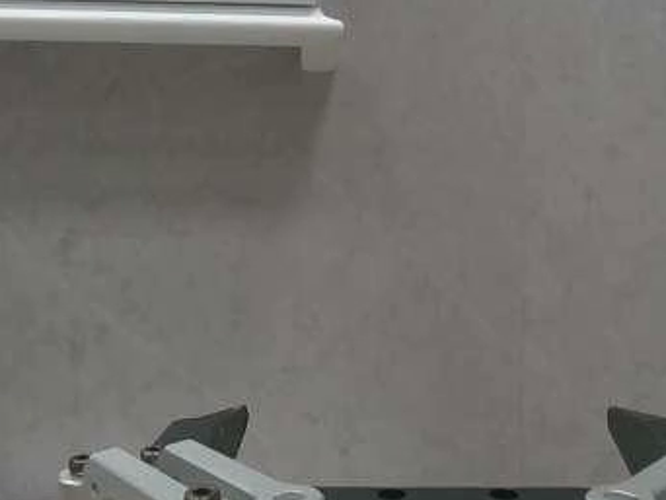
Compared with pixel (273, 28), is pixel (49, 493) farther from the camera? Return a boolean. true
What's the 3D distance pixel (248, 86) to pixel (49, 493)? approx. 37.5 cm
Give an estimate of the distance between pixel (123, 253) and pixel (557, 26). approx. 39.9 cm
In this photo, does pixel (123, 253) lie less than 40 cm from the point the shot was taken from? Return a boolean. false
